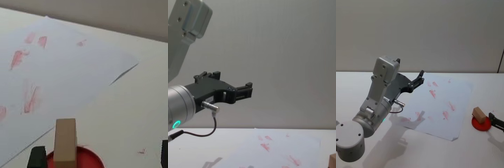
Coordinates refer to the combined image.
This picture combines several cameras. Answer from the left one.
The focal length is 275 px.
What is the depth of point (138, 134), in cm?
30.1
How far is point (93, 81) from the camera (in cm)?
36.8
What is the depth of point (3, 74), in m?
0.378
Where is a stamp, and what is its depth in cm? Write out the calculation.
Position in the image: (64, 147)
Edge pixels: (54, 149), (76, 149)
Size in the image = 76 − 54 = 22 px
Physical size ≈ 1.9 cm
Depth = focal length × physical size ÷ size in the image = 275 × 1.9 ÷ 22 = 23.8 cm
